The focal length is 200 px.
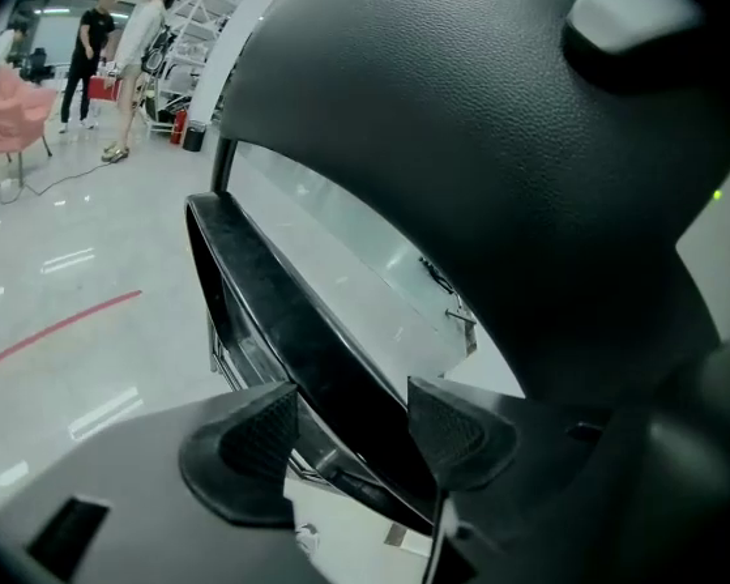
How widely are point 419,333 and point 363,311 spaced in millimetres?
415

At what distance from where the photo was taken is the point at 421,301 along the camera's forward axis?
1.418 meters

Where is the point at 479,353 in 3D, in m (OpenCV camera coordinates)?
(0.720, 0.385, 1.128)

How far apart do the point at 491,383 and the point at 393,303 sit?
28.69 inches

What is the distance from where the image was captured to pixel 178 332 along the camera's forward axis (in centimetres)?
59.0

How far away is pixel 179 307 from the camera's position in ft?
2.131

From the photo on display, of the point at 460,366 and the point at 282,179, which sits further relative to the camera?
the point at 282,179

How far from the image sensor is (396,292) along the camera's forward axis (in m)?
1.262

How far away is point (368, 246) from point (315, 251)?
1.417ft

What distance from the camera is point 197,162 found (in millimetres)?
1446

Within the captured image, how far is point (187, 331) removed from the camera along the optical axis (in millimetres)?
620

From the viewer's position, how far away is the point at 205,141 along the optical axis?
1.552 meters

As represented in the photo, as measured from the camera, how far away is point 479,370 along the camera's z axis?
1.013m

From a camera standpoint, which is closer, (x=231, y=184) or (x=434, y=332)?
(x=434, y=332)

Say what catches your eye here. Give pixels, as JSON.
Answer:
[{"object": "chair", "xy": [298, 333]}, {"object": "broad textured black panel", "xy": [492, 150]}]

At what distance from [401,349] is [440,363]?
0.951 feet

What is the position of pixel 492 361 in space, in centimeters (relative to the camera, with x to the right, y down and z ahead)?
(71.1, 38.5, 97.3)

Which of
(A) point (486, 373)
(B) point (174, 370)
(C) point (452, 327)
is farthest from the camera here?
(C) point (452, 327)
